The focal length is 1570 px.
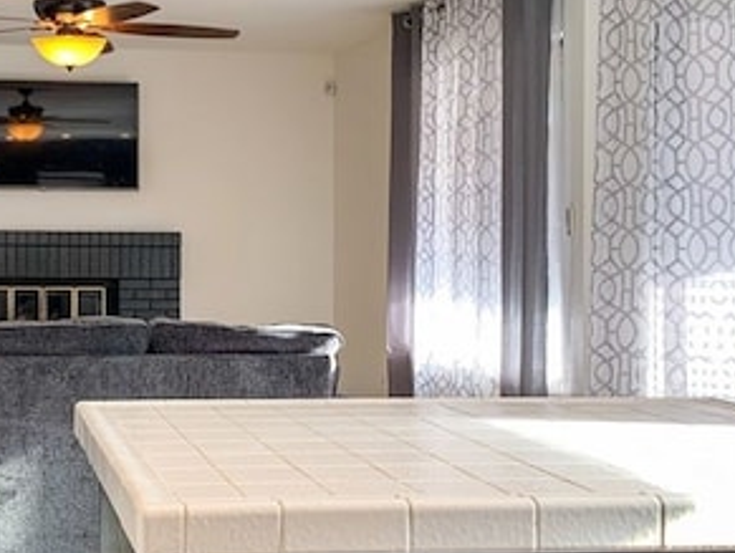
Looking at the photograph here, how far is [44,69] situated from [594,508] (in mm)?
8703

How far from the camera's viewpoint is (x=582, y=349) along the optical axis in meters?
6.22

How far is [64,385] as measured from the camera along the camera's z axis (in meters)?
4.63

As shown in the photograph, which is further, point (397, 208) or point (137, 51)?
point (137, 51)

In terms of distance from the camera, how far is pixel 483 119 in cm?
713

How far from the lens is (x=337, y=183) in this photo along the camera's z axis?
10.0 m

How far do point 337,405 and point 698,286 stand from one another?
364 centimetres

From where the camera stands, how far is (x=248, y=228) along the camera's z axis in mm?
10017

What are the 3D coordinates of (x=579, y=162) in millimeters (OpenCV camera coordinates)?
(848, -453, 6328)

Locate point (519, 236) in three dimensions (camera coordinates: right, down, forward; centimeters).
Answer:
(64, -17, 661)

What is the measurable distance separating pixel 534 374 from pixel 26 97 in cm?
451

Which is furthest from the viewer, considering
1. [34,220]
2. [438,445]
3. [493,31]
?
[34,220]

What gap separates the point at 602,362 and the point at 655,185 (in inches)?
27.4

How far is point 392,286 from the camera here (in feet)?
27.1

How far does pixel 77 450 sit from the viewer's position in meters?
4.61

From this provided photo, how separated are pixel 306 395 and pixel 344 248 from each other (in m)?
4.97

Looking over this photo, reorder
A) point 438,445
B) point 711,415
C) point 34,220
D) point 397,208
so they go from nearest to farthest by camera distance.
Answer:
point 438,445 → point 711,415 → point 397,208 → point 34,220

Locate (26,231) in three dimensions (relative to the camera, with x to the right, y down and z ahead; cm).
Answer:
(-211, -28, 965)

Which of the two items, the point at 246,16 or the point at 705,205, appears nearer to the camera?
the point at 705,205

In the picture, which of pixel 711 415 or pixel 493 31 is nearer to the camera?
pixel 711 415

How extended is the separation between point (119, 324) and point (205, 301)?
5220mm

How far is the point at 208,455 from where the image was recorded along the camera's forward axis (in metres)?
1.75

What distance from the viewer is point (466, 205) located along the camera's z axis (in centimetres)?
738
